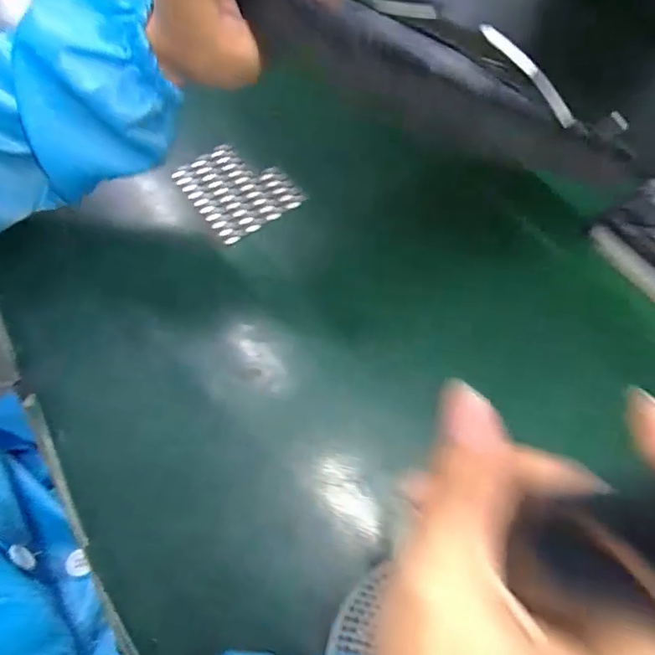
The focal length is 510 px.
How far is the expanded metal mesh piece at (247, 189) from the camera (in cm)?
43.8
